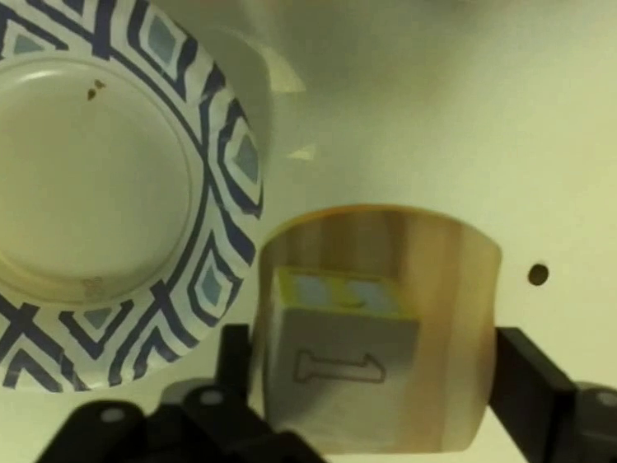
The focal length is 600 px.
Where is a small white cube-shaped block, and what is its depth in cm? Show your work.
Pixel: (342, 324)
Endpoints: (265, 353), (409, 371)
Apparent size = sqrt((409 - 265)^2 + (371 - 353)^2) = 145 px
Physical size: about 3.3 cm
Distance from the camera = focal length * physical size / apparent size = 600 * 3.3 / 145 = 13.7 cm
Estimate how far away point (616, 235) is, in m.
0.273
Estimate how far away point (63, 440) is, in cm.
10.6
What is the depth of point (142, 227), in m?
0.255
